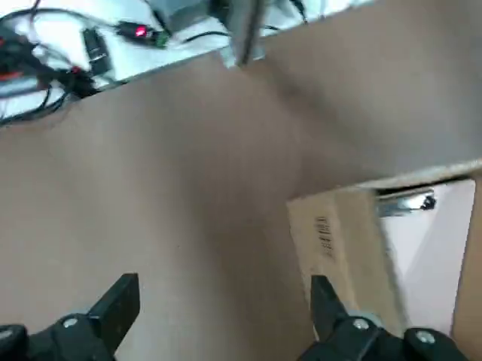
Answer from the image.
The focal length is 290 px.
<question>Project the fingertip-to-box at pixel [337, 232] vector onto the approach axis: how long is it?
A. 0.122 m
B. 0.183 m</question>
<answer>B</answer>
<question>Would the gripper have to move left or right to meet the box at pixel [337, 232]?
A. left
B. right</question>
<answer>B</answer>
